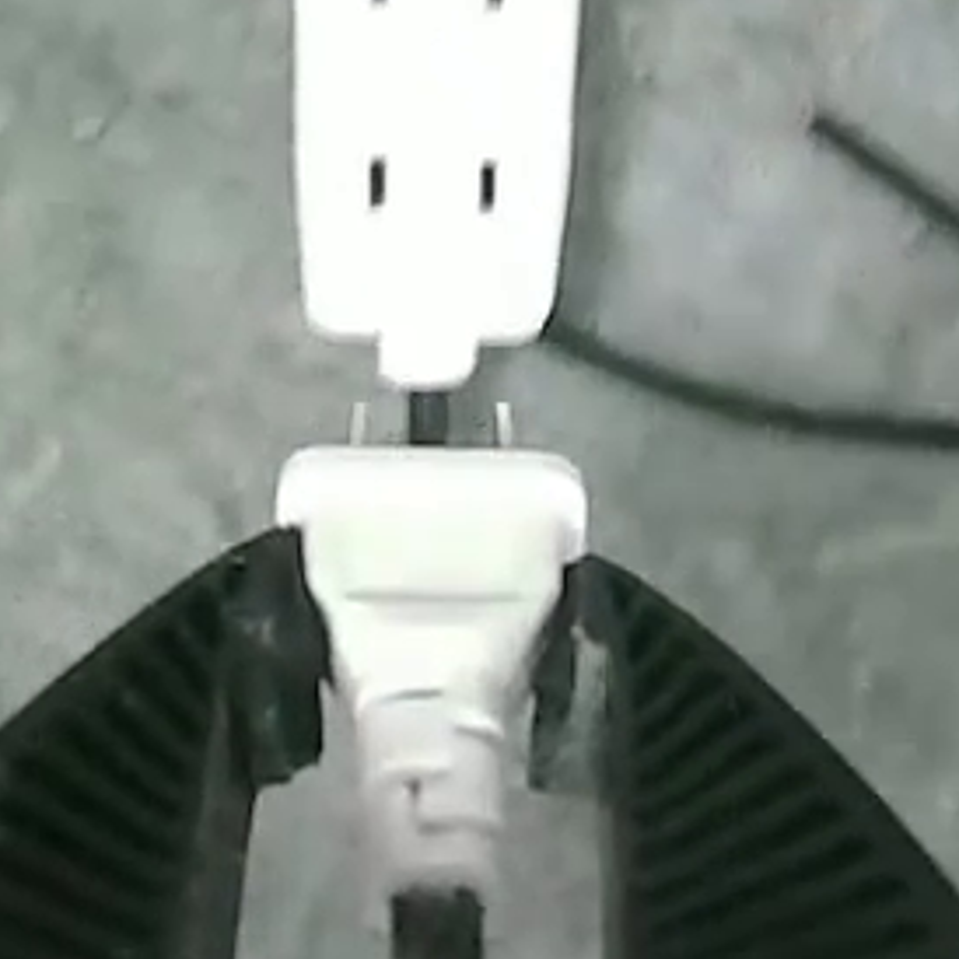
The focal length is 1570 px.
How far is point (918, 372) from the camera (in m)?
0.200
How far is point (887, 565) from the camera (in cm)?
21.2
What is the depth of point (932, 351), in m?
0.199
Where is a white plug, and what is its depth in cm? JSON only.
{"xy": [435, 530], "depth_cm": 12.5}
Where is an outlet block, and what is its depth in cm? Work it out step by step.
Location: (442, 103)
Edges: (296, 122), (572, 136)
Size in the image = √((572 - 296)² + (136 - 122)²) = 276 px
Actual size ≈ 2.9 cm
Distance = focal length × actual size / size in the image = 1570 × 2.9 / 276 = 16.5 cm
